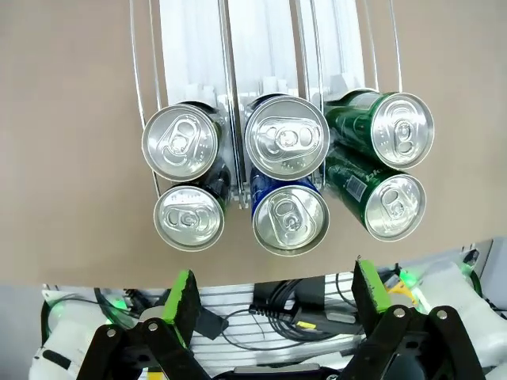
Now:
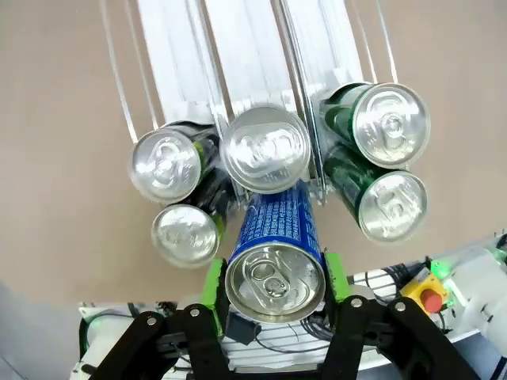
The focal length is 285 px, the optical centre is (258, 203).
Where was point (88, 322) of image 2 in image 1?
[50, 306]
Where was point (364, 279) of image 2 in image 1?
[334, 281]
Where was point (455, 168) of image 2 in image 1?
[437, 181]
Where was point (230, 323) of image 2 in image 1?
[200, 318]
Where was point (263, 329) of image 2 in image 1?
[230, 325]
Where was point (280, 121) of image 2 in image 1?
[303, 114]
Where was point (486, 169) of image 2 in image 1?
[466, 185]
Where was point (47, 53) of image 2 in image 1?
[51, 17]
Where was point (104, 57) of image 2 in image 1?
[111, 28]
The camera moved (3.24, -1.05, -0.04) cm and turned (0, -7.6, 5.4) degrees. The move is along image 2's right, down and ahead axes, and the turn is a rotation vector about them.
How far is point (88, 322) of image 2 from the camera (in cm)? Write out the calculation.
Match in image 1: (50, 306)
Lens distortion: too large to triangulate
Depth ≈ 61.6 cm
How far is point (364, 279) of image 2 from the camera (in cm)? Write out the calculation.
Match in image 1: (334, 281)
Lens distortion: too large to triangulate
Depth ≈ 53.2 cm
